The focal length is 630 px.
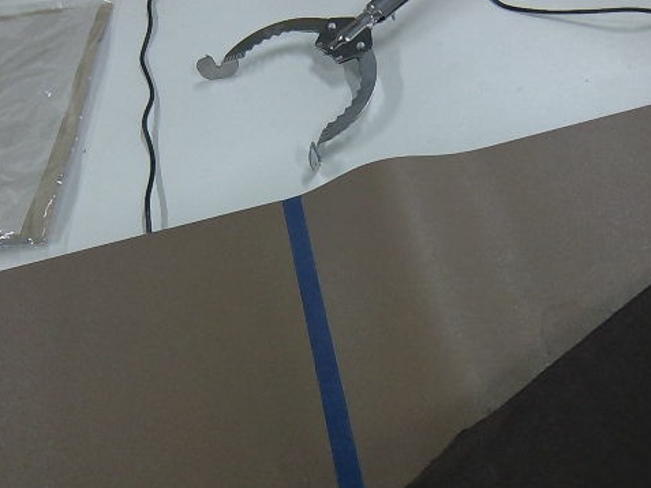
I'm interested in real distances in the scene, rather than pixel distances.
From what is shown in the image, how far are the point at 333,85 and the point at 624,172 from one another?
27.1 cm

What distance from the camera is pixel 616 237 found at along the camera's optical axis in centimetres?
29.0

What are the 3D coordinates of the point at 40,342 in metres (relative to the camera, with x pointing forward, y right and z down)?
(0.316, -0.139, 0.048)

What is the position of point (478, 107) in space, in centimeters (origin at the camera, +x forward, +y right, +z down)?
(48.3, 11.7, -10.5)

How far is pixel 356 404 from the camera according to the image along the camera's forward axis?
10.66 inches

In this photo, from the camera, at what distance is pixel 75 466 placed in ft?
0.92

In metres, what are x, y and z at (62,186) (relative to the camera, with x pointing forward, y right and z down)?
(0.507, -0.205, -0.045)

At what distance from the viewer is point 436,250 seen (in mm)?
303

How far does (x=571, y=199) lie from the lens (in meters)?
0.30

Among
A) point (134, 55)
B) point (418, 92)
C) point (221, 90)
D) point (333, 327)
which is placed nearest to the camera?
point (333, 327)

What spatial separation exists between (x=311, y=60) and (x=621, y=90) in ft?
0.81

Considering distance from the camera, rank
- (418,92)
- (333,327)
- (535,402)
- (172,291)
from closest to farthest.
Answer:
1. (535,402)
2. (333,327)
3. (172,291)
4. (418,92)

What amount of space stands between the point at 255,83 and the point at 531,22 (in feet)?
0.77

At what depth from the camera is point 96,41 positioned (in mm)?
590

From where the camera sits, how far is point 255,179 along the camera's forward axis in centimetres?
48.1

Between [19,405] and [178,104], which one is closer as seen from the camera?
[19,405]

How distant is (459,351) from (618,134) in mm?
146

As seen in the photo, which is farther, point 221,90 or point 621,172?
point 221,90

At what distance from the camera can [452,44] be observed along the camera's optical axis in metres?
0.52

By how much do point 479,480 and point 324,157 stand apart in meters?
0.29

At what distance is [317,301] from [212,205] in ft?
0.66

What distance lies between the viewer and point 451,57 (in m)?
0.52
